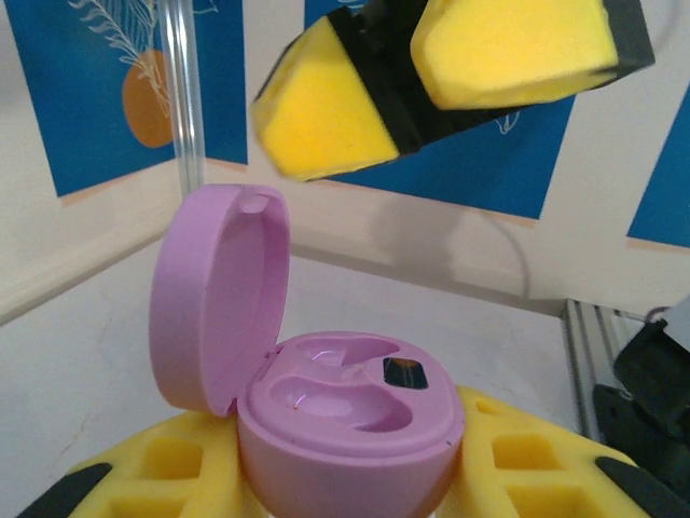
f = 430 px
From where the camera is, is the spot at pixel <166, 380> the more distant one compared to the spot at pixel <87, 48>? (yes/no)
No.
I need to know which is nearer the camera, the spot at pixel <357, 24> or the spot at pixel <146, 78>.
The spot at pixel <357, 24>.
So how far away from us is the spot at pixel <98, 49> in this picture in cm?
61.3 cm.
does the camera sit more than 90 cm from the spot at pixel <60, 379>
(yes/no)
No.
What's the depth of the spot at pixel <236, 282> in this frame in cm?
8.6 cm.
